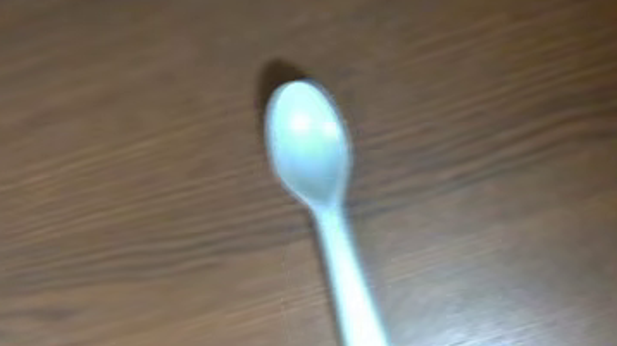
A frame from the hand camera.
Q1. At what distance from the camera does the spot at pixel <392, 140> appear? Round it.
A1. about 26cm

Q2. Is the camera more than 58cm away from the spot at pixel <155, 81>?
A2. no

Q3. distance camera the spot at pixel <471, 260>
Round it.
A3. about 27cm

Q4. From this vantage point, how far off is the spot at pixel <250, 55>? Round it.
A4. about 25cm

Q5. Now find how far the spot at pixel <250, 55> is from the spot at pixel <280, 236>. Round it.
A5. about 8cm

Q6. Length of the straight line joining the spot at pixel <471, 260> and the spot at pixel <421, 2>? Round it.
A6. about 12cm

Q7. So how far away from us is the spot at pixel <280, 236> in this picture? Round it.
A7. about 26cm

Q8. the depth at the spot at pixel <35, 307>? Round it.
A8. about 25cm

